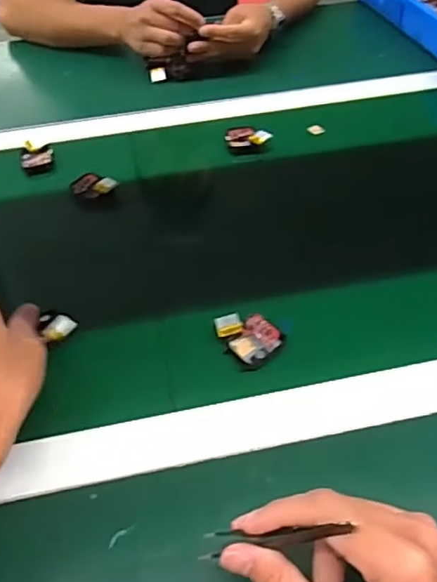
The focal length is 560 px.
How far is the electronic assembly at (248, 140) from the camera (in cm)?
68.2
